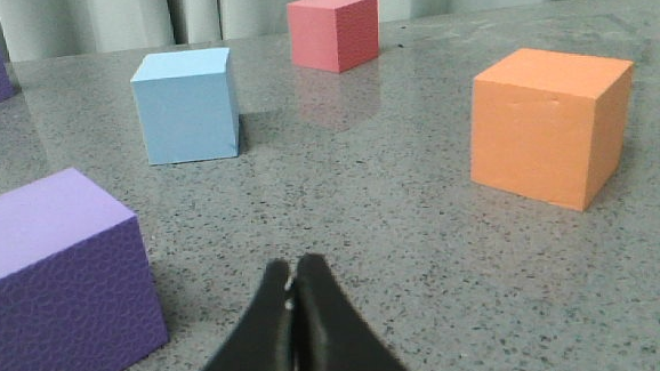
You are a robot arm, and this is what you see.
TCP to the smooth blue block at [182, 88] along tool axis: 250 millimeters
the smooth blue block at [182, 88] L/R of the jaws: Left
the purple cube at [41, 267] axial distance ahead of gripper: 61 millimeters
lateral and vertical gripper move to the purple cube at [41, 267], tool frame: 85 millimeters left, 31 millimeters down
